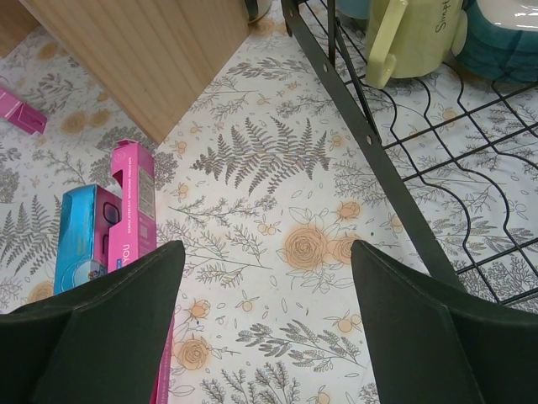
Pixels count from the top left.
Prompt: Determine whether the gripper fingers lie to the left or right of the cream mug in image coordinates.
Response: left

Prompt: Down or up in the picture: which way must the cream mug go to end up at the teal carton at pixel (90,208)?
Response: down

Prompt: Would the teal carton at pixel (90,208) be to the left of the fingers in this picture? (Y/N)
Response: Y

